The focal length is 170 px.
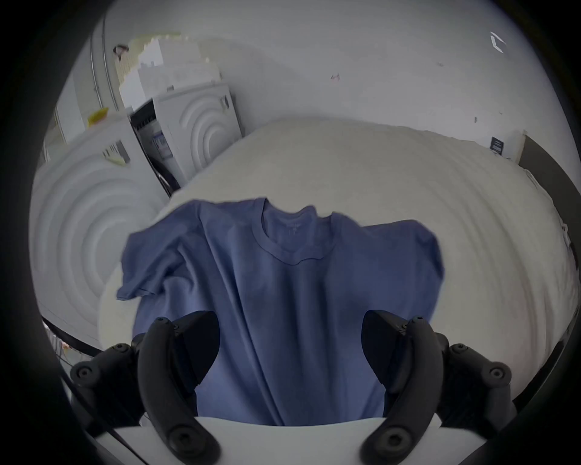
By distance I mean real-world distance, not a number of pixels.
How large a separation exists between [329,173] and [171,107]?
0.618 metres

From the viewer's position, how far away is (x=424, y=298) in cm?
15.5

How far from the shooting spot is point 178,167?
0.531m

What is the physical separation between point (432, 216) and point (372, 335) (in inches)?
11.05

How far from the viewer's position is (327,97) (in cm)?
77.2

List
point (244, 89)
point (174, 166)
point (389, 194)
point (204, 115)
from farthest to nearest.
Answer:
point (244, 89) > point (204, 115) > point (174, 166) > point (389, 194)

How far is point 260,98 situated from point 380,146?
32.88 inches

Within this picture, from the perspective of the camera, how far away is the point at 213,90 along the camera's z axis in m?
0.598

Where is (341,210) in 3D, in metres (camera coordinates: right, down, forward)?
(0.086, -0.039, 0.284)

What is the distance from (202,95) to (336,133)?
623 mm

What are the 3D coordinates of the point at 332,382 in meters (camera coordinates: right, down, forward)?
(0.041, 0.147, 0.125)

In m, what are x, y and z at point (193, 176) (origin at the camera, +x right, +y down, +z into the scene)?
(-0.398, -0.231, 0.607)

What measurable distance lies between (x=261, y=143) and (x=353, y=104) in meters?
0.652

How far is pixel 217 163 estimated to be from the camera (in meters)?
0.518

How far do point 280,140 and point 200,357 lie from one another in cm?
64.6

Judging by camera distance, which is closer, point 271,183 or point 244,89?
point 271,183

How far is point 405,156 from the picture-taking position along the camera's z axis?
394 mm

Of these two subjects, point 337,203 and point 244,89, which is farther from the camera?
point 244,89

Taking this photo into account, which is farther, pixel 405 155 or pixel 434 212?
pixel 405 155

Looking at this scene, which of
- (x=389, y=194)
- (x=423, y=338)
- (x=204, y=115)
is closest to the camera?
(x=423, y=338)

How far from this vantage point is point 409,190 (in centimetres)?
29.4

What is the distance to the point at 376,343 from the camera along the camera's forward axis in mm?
76

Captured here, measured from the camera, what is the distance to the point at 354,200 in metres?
0.297
